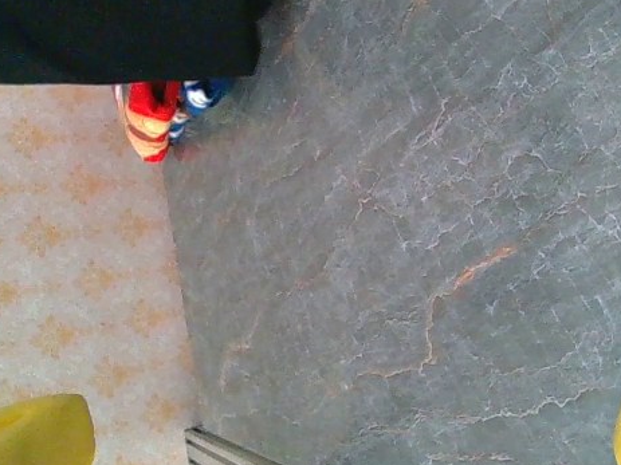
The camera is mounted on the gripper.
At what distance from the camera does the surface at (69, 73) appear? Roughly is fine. 41 cm
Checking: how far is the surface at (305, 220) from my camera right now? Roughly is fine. 46 cm
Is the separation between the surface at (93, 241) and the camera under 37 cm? no
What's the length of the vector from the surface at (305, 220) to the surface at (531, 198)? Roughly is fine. 23 cm
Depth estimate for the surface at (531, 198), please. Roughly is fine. 27 cm
